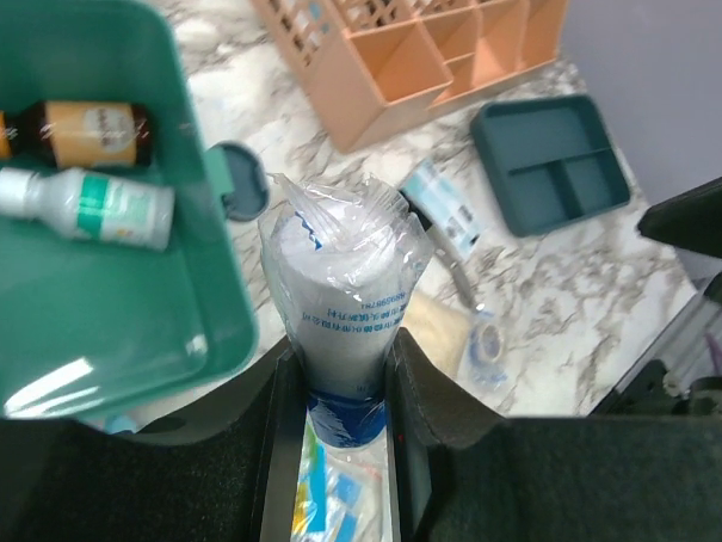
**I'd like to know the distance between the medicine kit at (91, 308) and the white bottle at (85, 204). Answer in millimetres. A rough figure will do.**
Approximately 72 mm.

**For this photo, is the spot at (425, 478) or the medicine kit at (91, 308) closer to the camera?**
The spot at (425, 478).

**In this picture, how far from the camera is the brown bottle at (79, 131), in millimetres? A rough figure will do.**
Approximately 304 mm.

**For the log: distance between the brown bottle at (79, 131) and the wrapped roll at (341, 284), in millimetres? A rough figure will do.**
Approximately 287 mm.

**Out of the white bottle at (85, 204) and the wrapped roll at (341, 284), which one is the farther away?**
The white bottle.

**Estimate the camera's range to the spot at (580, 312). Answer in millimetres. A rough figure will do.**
Approximately 537 mm.

